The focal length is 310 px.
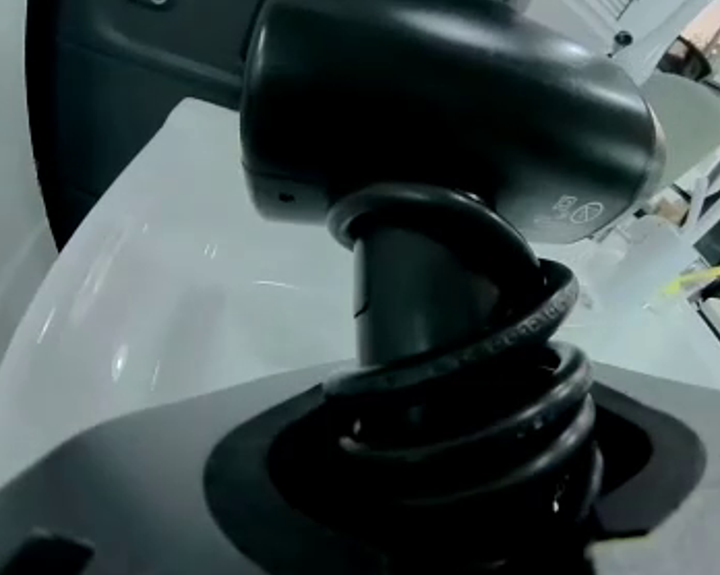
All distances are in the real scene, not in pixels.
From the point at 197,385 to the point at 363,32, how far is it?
13.4 cm

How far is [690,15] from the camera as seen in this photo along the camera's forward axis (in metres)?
0.07

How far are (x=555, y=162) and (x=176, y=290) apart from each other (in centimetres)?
15.7

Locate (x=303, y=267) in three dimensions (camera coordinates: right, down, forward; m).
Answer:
(-0.031, -0.010, 0.177)

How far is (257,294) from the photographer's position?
160 millimetres

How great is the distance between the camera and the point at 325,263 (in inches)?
7.25

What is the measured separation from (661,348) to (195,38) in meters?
0.62

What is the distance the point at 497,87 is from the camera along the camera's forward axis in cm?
5.7

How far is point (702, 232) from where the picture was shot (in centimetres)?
19.8

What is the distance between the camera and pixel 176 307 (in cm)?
13.8

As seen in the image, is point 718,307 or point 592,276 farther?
point 718,307

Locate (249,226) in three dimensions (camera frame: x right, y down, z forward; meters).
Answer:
(-0.062, -0.031, 0.175)

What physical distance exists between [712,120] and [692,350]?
0.37 m

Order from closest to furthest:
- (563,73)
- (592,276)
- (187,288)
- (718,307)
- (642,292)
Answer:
(563,73)
(187,288)
(642,292)
(592,276)
(718,307)

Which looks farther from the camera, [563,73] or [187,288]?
[187,288]

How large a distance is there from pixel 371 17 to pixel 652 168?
3.81 inches

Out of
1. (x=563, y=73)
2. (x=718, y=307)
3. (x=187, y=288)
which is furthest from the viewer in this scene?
(x=718, y=307)

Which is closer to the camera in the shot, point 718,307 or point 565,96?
point 565,96

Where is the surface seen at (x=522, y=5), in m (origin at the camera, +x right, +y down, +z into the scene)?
(0.164, -0.310, 0.219)

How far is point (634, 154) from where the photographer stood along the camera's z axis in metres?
0.06

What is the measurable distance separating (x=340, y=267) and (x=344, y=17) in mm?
142

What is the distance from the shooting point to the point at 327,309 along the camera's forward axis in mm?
172

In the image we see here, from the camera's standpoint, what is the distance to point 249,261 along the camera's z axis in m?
0.17
